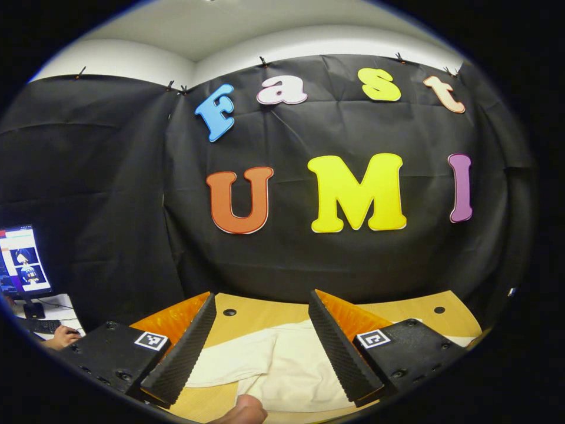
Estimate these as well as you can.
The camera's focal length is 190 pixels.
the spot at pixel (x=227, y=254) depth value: 74.8 centimeters
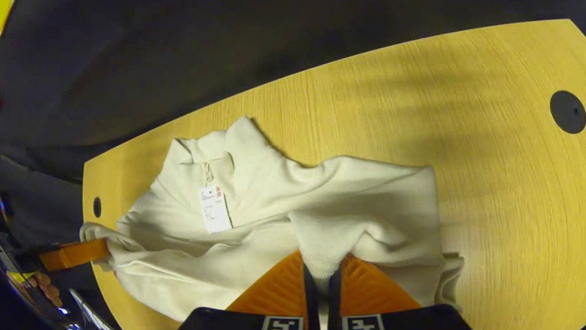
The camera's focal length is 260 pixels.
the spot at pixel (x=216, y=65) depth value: 29.9 centimeters
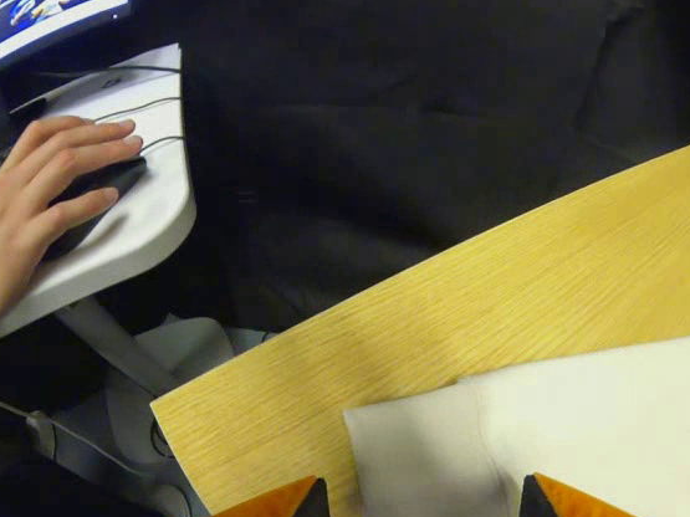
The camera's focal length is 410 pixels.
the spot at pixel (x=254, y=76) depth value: 59.9 centimeters
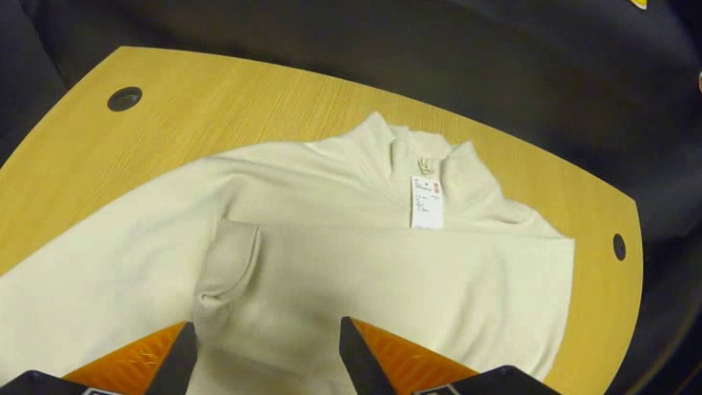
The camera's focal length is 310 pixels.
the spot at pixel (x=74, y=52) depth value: 40.4 centimeters
